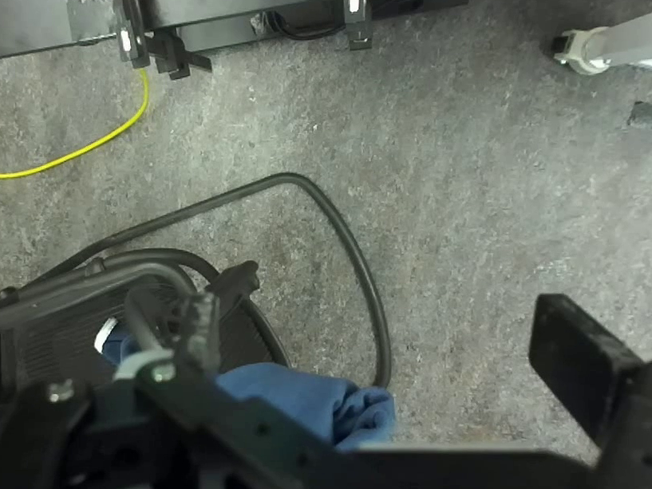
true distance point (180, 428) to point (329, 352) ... 1.32 m
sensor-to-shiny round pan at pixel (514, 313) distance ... shiny round pan not visible
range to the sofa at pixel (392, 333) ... no sofa in this image
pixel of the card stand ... not in the image
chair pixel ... (59, 349)
